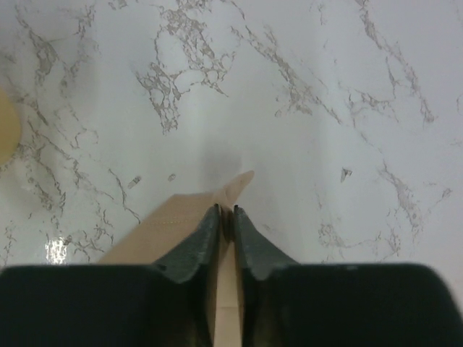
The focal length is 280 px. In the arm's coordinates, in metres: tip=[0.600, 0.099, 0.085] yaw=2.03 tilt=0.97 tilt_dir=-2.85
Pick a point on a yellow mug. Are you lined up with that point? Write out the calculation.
Yellow mug: at (10, 124)
Going straight down, the gripper lands at: (207, 209)
Offset right in the picture ≈ -0.120 m
Offset up in the picture ≈ 0.051 m
Picture right, in the arm's axes = (cos(yaw), sin(yaw)) = (cos(2.03), sin(2.03)) = (-0.443, 0.896)
Picture up, in the arm's axes = (-sin(yaw), cos(yaw)) = (-0.896, -0.443)
Move = offset right × picture right + offset up × picture up = -0.120 × (-0.443, 0.896) + 0.051 × (-0.896, -0.443) = (0.007, -0.130) m
New position = tip + move = (0.600, 0.099) + (0.007, -0.130) = (0.607, -0.031) m
Length of the move = √(0.007² + (-0.130)²) = 0.130 m
Lined up (within 0.02 m)? 0.130 ≥ 0.02, so no
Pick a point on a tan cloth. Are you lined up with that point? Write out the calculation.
Tan cloth: at (174, 220)
Going straight down, the gripper lands at: (207, 209)
Offset right in the picture ≈ -0.024 m
Offset up in the picture ≈ -0.008 m
Picture right, in the arm's axes = (cos(yaw), sin(yaw)) = (cos(2.03), sin(2.03)) = (-0.443, 0.896)
Picture up, in the arm's axes = (-sin(yaw), cos(yaw)) = (-0.896, -0.443)
Move = offset right × picture right + offset up × picture up = -0.024 × (-0.443, 0.896) + (-0.008) × (-0.896, -0.443) = (0.018, -0.018) m
New position = tip + move = (0.600, 0.099) + (0.018, -0.018) = (0.618, 0.081) m
Length of the move = √(0.018² + (-0.018)²) = 0.025 m
Lined up (within 0.02 m)? 0.025 ≥ 0.02, so no
